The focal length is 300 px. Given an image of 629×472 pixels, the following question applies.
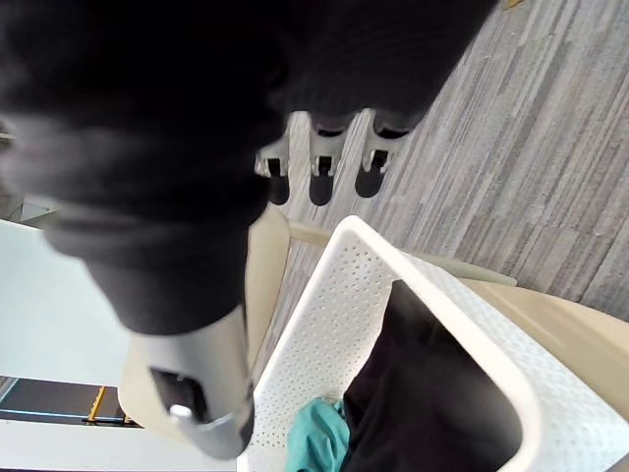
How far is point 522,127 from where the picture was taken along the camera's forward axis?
73.7 cm

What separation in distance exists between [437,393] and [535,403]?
0.069 meters

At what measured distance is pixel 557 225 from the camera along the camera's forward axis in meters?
0.611

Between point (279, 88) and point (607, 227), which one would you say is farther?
point (607, 227)

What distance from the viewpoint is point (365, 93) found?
0.208 feet

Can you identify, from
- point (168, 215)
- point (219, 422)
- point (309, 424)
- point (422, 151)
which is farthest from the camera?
point (422, 151)

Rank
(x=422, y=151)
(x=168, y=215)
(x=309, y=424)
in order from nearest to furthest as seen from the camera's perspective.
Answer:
(x=168, y=215) < (x=309, y=424) < (x=422, y=151)

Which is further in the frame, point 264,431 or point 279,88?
point 264,431

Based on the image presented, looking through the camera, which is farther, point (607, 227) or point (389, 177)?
point (389, 177)

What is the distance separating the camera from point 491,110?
834 millimetres

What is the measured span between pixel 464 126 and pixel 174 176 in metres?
1.075

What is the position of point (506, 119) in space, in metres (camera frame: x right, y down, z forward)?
(0.534, -0.341, 0.785)

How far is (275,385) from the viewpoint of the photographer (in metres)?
0.380

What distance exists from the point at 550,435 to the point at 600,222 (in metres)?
0.617

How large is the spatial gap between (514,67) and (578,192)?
0.434 meters

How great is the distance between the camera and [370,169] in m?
0.157

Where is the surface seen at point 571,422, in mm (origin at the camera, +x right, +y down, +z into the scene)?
(128, 85, 140)

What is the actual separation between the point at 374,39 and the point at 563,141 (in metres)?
0.828

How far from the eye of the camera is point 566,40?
0.680m

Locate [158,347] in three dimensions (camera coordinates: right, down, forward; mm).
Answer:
(-27, 19, 55)

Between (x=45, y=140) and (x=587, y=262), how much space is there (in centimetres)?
76.1

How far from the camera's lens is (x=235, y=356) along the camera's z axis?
6.3 centimetres

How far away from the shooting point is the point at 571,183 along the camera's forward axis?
606mm
